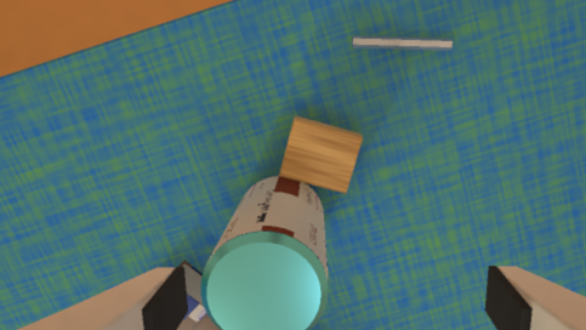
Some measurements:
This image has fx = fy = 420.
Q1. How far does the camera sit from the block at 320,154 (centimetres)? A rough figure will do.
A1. 30 centimetres

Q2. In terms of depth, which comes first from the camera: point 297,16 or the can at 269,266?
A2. the can at 269,266

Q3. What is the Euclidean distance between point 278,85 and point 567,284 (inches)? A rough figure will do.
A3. 11 inches

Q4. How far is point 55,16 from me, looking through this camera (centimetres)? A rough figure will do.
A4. 102 centimetres

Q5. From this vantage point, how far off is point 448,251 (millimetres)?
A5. 336 millimetres

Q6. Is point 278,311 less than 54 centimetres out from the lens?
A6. yes

